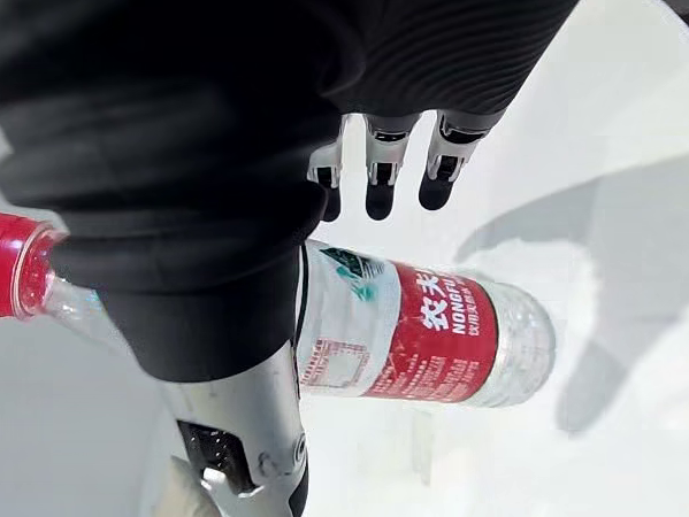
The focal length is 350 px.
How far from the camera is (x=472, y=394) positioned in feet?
0.511

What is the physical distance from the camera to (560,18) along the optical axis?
70 mm

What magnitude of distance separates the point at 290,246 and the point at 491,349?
127 mm

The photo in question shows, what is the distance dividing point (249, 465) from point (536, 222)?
19.4 cm

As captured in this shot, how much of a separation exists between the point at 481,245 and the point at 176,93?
21.3 centimetres

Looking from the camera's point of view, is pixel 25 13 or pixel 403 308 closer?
pixel 25 13

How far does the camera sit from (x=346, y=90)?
0.070 meters

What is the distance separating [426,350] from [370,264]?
0.039m

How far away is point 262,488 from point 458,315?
0.330ft

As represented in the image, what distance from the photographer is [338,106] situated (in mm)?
72

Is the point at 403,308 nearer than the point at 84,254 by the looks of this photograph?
No

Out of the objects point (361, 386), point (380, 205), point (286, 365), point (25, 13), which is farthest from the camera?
point (380, 205)

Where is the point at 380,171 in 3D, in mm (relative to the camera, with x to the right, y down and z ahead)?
(16, -39, 156)

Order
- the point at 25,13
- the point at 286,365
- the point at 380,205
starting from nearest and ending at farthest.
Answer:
the point at 25,13, the point at 286,365, the point at 380,205

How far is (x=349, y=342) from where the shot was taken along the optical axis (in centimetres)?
11.8

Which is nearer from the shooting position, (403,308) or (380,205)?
(403,308)

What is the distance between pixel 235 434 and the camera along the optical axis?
64 mm

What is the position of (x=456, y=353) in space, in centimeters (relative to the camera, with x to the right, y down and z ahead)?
(4.5, 3.8, 13.8)

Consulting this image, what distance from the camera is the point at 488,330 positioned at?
152 millimetres

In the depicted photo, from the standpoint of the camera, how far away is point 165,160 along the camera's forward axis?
0.046 meters

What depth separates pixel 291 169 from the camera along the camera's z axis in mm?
55

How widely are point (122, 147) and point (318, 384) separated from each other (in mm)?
96

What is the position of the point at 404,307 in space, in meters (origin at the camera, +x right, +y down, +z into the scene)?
(0.022, 0.018, 0.127)
